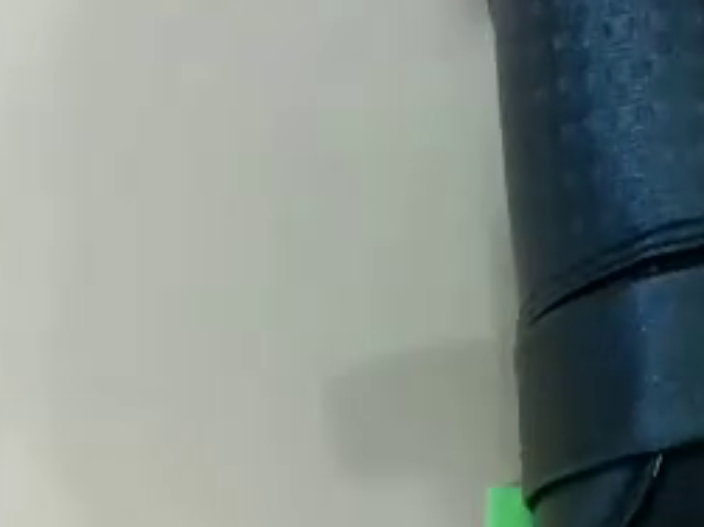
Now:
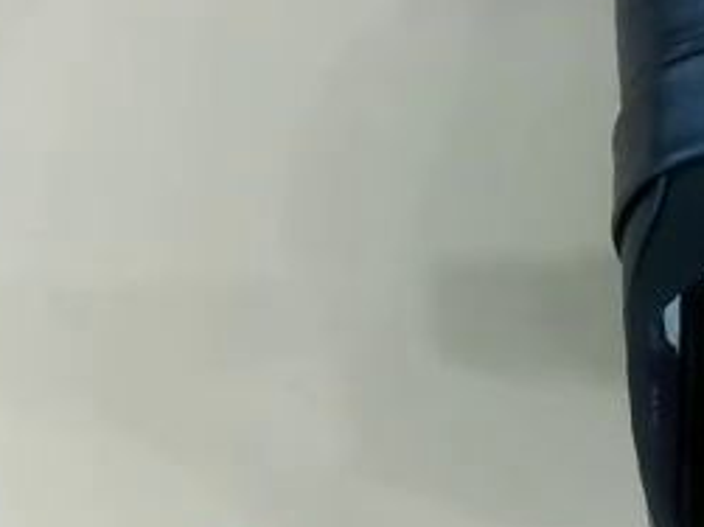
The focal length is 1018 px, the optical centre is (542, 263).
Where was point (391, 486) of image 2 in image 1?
[145, 470]
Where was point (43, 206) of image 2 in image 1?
out of view
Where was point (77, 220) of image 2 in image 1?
out of view
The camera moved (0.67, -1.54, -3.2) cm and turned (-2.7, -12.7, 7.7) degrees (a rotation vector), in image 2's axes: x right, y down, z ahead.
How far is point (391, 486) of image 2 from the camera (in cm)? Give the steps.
Match in image 1: (145, 470)
Lens distortion: too large to triangulate
Depth: about 30.3 cm
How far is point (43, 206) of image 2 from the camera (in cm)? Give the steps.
Match in image 1: out of view, so can't triangulate
Depth: about 29.8 cm
